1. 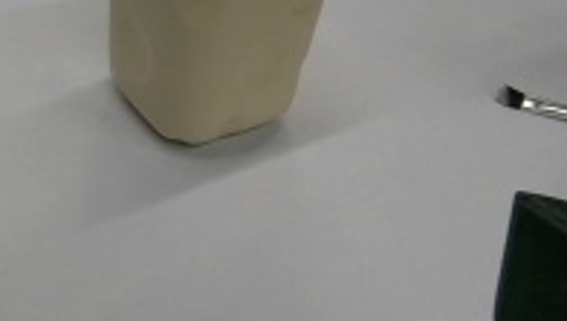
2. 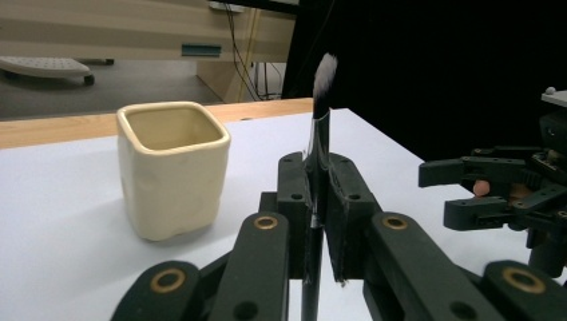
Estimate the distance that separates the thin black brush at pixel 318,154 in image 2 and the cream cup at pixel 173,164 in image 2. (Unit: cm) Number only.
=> 16.7
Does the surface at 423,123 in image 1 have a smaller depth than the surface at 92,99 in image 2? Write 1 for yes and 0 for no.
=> 1
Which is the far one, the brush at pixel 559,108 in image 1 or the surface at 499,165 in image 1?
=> brush at pixel 559,108 in image 1
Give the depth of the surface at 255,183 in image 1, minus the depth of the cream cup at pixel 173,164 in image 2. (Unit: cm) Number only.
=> 7.6
